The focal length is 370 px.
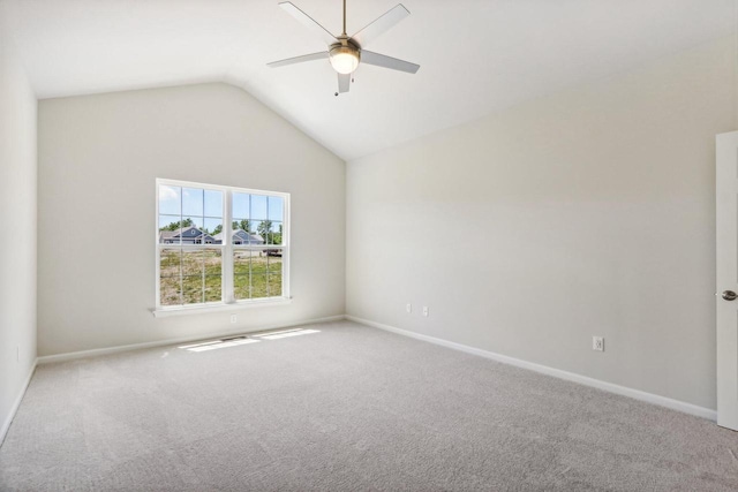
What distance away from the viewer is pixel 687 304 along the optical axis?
8.98ft

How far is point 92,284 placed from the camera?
4.03 m

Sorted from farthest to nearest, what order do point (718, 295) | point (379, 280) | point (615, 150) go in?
point (379, 280) → point (615, 150) → point (718, 295)

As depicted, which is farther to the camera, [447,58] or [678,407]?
[447,58]

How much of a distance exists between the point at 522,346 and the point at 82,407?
3.84 metres

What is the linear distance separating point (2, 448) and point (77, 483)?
29.1 inches

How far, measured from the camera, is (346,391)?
3113 mm

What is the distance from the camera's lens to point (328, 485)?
1.87 meters

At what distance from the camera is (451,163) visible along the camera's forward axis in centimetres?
446

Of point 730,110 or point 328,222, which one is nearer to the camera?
point 730,110

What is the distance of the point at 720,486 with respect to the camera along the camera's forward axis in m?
1.87

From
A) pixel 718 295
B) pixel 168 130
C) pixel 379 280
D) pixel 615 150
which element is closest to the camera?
pixel 718 295

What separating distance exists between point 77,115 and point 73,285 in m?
1.81

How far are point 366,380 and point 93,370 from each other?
264 centimetres

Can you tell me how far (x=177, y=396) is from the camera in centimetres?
298

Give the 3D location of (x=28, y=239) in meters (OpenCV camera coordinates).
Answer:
(-3.04, -0.06, 3.29)

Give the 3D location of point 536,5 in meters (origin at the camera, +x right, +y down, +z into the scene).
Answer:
(1.20, -1.73, 2.65)

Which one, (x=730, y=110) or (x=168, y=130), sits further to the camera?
(x=168, y=130)

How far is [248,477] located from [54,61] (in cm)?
358

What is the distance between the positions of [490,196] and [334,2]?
2402mm

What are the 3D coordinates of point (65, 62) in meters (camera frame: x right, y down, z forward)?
(-2.59, -1.56, 3.14)

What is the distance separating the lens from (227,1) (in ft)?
9.76

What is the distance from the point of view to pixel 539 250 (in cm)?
363
